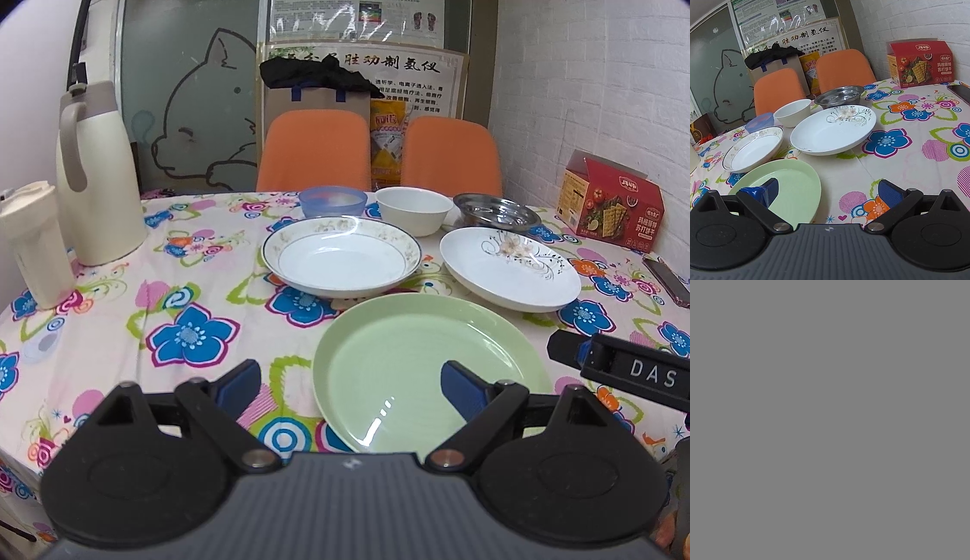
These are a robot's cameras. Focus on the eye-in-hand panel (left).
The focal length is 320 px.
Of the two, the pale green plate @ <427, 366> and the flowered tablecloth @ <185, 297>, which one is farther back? The farther one is the flowered tablecloth.
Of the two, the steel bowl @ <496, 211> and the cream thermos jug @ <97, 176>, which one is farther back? The farther one is the steel bowl.
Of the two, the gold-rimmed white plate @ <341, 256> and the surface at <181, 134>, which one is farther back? The farther one is the surface at <181, 134>.
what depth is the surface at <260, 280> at The depth is 33.9 cm.
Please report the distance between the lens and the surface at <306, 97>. 110.0 cm.
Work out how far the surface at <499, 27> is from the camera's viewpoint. About 100.9 cm.
